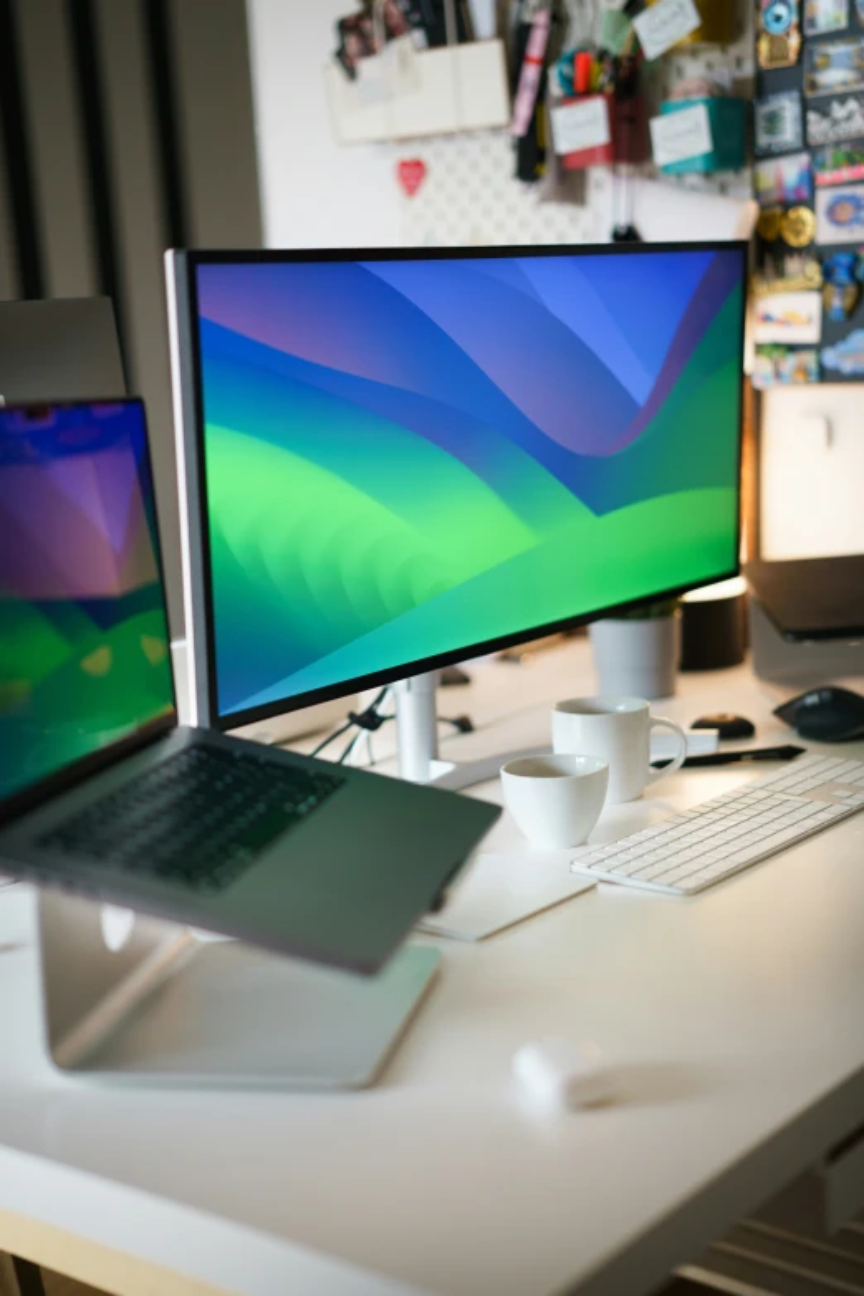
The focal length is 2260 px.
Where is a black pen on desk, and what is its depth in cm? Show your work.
Location: (737, 757)
Endpoints: (652, 765), (805, 750)
Size in pixels = √((805 - 652)² + (765 - 750)²) = 154 px
Real size ≈ 14.0 cm
Distance = focal length × real size / size in pixels = 2260 × 14.0 / 154 = 205.5 cm
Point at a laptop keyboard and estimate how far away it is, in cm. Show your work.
Location: (194, 816)
Endpoints: (38, 843), (343, 780)
Size in pixels = √((343 - 38)² + (843 - 780)²) = 311 px
Real size ≈ 20.9 cm
Distance = focal length × real size / size in pixels = 2260 × 20.9 / 311 = 151.9 cm
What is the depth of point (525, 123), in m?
2.75
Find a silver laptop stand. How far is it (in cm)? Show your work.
Location: (211, 1005)
Endpoints: (42, 982), (399, 1032)
Size in pixels = √((399 - 42)² + (1032 - 982)²) = 360 px
Real size ≈ 24.7 cm
Distance = focal length × real size / size in pixels = 2260 × 24.7 / 360 = 155.1 cm
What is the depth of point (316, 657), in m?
1.83
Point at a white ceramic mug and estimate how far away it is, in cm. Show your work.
Location: (614, 740)
Endpoints: (555, 705), (674, 772)
Size in pixels = √((674 - 555)² + (772 - 705)²) = 137 px
Real size ≈ 11.8 cm
Distance = focal length × real size / size in pixels = 2260 × 11.8 / 137 = 194.7 cm
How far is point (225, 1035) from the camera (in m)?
1.53
